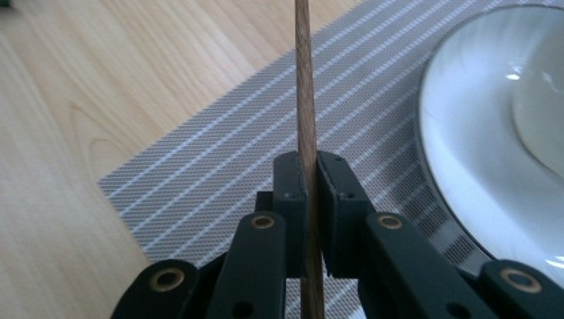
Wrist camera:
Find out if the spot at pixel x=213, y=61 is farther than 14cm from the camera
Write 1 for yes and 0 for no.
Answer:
1
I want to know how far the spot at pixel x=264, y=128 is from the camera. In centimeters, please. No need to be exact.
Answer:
Its depth is about 19cm.
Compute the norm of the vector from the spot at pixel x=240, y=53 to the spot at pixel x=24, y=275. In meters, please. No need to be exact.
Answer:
About 0.18m apart.
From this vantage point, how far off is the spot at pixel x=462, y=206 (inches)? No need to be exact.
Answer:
Maybe 7in.
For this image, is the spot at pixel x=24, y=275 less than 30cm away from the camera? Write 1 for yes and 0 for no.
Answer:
1
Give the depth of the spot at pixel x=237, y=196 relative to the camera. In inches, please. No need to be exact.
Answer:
I'd estimate 7in.
